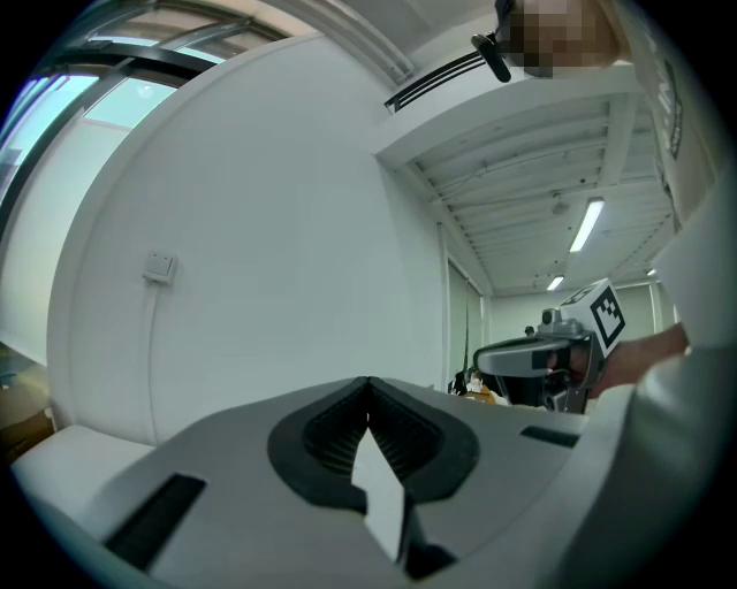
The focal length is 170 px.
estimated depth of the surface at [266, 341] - 0.50 m.
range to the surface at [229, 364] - 0.40 m.
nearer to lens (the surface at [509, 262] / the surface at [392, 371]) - The surface at [392, 371].
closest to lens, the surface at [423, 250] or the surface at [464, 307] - The surface at [423, 250].
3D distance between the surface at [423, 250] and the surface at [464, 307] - 2.01 m.
